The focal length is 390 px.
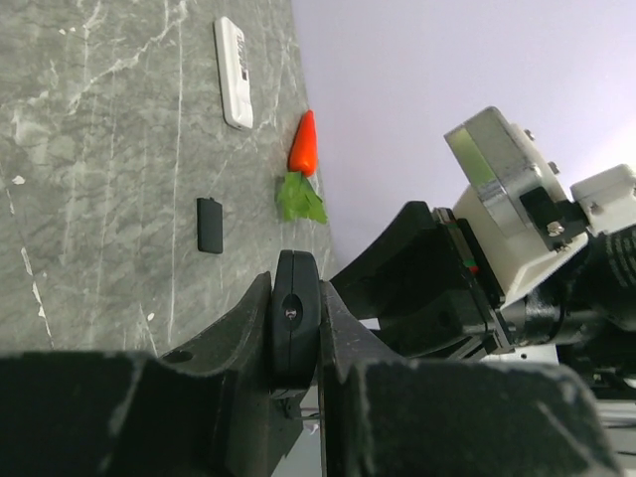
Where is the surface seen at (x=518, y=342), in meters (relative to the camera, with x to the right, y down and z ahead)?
(0.110, 0.055, 0.210)

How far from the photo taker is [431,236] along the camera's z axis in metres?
0.196

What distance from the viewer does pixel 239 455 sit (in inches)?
2.72

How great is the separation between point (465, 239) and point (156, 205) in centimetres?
27.1

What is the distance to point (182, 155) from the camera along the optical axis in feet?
1.285

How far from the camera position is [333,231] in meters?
0.831

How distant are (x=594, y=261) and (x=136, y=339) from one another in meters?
0.316

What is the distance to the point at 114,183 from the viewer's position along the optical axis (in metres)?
0.309

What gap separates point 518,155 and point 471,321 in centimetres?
6.8

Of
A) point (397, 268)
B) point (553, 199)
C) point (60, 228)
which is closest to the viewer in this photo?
point (553, 199)

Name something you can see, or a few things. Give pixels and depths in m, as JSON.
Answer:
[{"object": "remote", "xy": [295, 318], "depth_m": 0.103}, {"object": "black cover plate", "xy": [210, 225], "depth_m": 0.413}]

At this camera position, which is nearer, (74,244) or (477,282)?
(477,282)

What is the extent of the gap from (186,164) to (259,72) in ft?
0.843

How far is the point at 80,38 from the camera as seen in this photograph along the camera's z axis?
0.968 ft

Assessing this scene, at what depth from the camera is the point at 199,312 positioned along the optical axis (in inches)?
15.25

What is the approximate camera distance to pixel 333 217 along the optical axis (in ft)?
2.713

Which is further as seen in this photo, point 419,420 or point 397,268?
point 397,268

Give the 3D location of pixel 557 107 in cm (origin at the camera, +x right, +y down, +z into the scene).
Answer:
(41.4, -22.8, 66.0)
